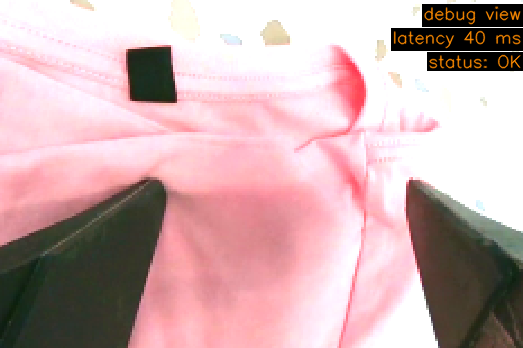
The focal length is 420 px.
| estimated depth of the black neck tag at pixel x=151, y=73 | 14 cm |
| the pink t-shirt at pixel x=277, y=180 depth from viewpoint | 17 cm |
